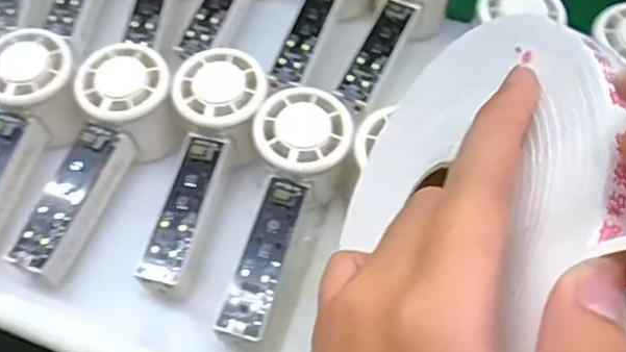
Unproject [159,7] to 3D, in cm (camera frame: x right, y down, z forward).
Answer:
(-11.0, -12.1, 44.4)

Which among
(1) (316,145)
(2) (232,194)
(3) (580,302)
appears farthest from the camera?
(2) (232,194)

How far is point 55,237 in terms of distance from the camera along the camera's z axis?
0.337 meters

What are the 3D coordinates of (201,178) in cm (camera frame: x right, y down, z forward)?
(-6.6, 0.2, 36.1)

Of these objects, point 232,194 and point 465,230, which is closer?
point 465,230

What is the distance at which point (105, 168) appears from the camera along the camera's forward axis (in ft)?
1.199

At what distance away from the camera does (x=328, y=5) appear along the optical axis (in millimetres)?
447

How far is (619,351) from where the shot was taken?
0.131m

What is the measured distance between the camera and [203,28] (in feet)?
1.438

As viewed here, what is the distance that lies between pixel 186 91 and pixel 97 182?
0.077 m

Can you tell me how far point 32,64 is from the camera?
37.7 centimetres

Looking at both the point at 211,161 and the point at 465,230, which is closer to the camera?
the point at 465,230

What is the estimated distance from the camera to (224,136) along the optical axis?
0.373 m

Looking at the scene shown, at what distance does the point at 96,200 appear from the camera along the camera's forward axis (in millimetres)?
362

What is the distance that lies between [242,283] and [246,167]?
3.64 inches

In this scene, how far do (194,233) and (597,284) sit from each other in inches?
9.58

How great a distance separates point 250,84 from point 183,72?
4.3cm

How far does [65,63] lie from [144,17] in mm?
82

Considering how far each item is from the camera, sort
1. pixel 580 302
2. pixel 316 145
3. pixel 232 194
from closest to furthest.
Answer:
pixel 580 302
pixel 316 145
pixel 232 194

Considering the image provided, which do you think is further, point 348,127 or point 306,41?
point 306,41

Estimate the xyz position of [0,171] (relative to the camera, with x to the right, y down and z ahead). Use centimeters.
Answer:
(-18.8, -0.3, 36.2)

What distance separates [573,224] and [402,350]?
0.174ft

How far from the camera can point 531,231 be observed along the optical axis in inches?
6.43
